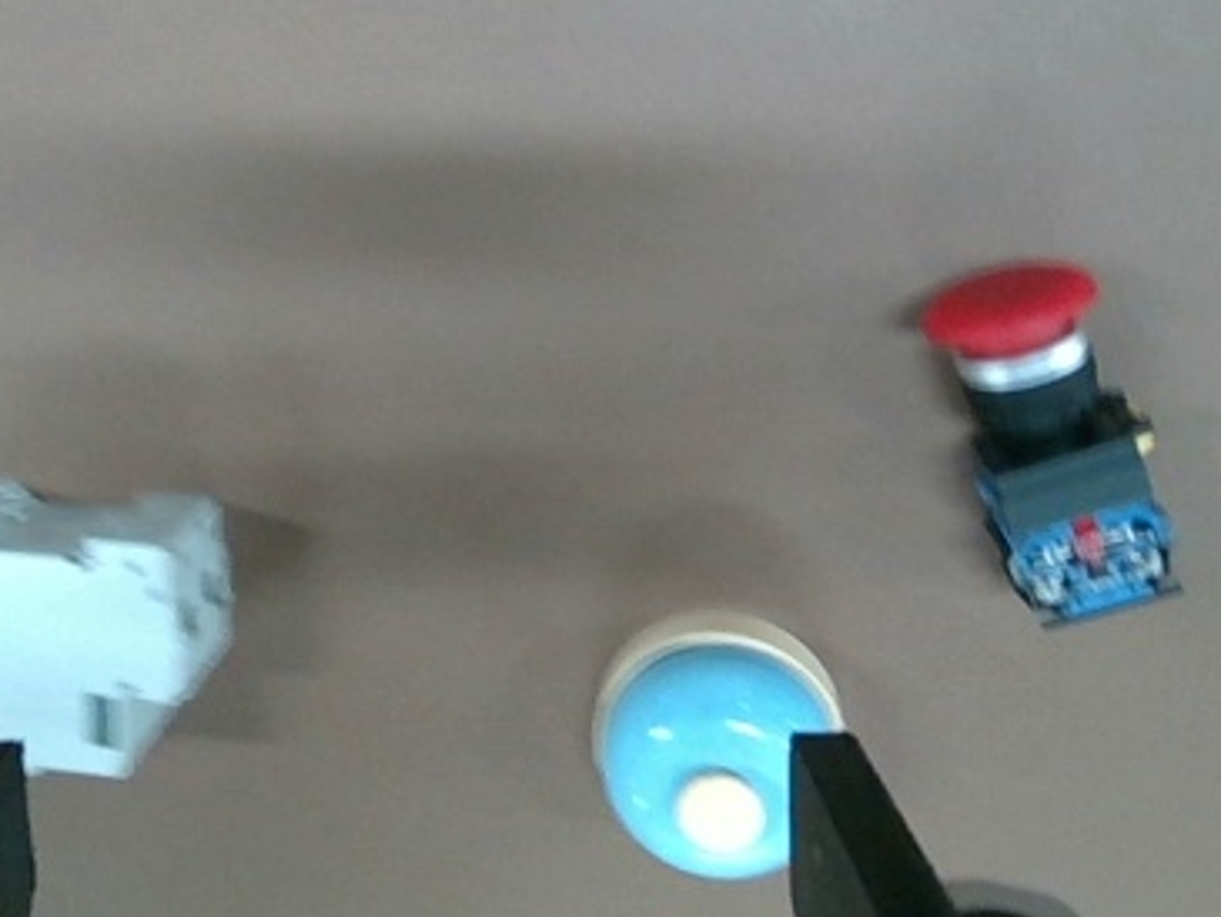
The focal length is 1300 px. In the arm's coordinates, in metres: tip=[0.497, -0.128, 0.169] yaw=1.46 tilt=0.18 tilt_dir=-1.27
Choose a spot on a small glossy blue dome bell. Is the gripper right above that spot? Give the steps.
Small glossy blue dome bell: at (704, 701)
Going straight down, the gripper lands at: (557, 391)
Error right in the image ≈ 0.038 m
Error up in the image ≈ -0.069 m
Image right, in the arm's axes = (cos(yaw), sin(yaw)) = (cos(1.46), sin(1.46)) = (0.111, 0.994)
Image up, in the arm's axes = (-sin(yaw), cos(yaw)) = (-0.994, 0.111)
Move = error right · image right + error up · image up = 0.038 · (0.111, 0.994) + (-0.069) · (-0.994, 0.111) = (0.073, 0.030) m
Goal = tip + move = (0.497, -0.128) + (0.073, 0.030) = (0.570, -0.098) m
Distance to move = √(0.073² + 0.030²) = 0.079 m
Lined up (within 0.02 m)? 0.079 ≥ 0.02, so no
